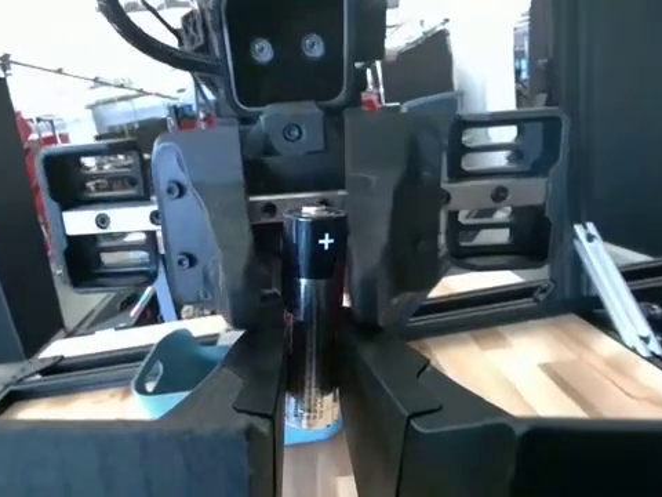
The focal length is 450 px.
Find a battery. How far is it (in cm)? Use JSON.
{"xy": [316, 228], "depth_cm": 9.0}
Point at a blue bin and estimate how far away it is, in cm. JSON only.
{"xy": [178, 365], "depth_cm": 50.1}
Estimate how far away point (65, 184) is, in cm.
16.6
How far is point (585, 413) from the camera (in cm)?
37.9
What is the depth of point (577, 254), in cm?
51.1
